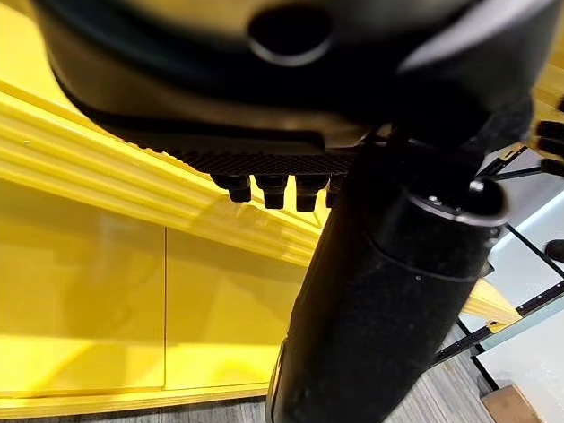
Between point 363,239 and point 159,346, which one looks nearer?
point 363,239

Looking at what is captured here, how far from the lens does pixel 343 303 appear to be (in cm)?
6.7

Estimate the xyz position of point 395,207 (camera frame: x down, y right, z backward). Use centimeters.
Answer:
(-0.1, 2.4, -5.7)

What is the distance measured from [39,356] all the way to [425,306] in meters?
0.507

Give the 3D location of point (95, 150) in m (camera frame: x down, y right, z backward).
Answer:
(-0.034, -0.103, -0.160)

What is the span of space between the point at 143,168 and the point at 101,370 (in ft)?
1.296

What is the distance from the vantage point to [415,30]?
4.5 centimetres

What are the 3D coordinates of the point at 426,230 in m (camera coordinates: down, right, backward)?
(0.004, 0.031, -0.057)

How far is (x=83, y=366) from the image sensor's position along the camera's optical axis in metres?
0.397

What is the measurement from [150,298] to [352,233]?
1.755 feet

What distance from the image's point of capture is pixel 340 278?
0.221ft

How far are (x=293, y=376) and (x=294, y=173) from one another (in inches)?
2.47

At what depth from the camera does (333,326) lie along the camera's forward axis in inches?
2.76

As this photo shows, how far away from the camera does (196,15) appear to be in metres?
0.046

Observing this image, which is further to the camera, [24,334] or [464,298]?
[24,334]

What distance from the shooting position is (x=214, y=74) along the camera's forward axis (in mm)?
52

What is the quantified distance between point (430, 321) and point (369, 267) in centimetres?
2.0

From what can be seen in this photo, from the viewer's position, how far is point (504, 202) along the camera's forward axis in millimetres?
58

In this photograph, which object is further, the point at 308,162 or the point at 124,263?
the point at 124,263

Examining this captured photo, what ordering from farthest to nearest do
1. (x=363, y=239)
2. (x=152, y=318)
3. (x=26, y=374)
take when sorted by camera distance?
(x=152, y=318) > (x=26, y=374) > (x=363, y=239)

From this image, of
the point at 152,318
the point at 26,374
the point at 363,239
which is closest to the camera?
the point at 363,239

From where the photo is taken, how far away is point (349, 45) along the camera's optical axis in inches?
1.85

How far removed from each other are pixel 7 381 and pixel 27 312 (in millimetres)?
91
